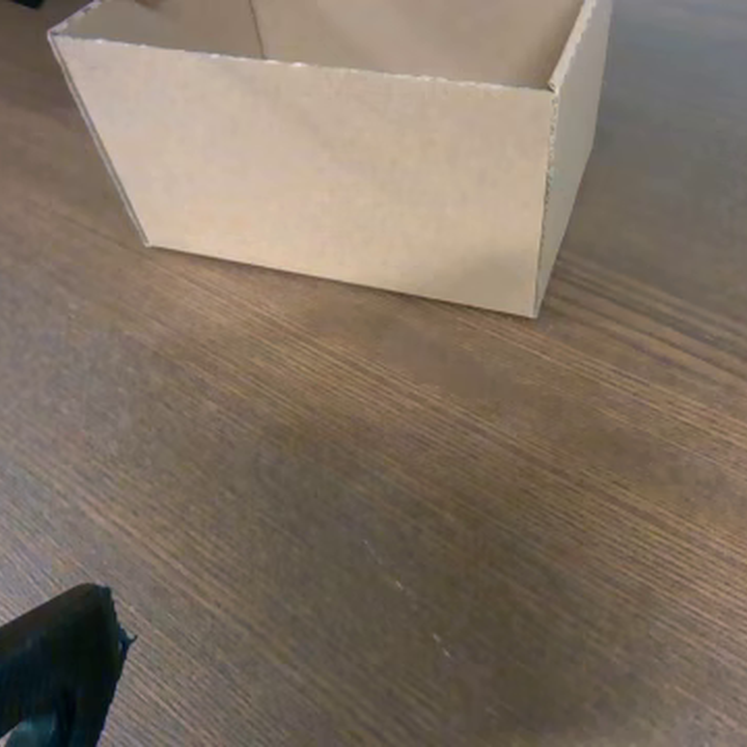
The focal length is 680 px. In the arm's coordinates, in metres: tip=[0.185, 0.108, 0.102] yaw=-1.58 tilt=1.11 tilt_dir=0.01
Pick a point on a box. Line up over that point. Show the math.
Box: pixel (347, 137)
Spot straight below the gripper: below the image
Error right in the image ≈ -0.037 m
Error up in the image ≈ 0.182 m
Image right, in the arm's axes = (cos(yaw), sin(yaw)) = (cos(-1.58), sin(-1.58)) = (-0.009, -1.000)
Image up, in the arm's axes = (-sin(yaw), cos(yaw)) = (1.000, -0.009)
Move = error right × image right + error up × image up = -0.037 × (-0.009, -1.000) + 0.182 × (1.000, -0.009) = (0.182, 0.035) m
New position = tip + move = (0.185, 0.108) + (0.182, 0.035) = (0.367, 0.143) m
Length of the move = √(0.182² + 0.035²) = 0.185 m
Already lined up (within 0.02 m)? 0.185 ≥ 0.02, so no
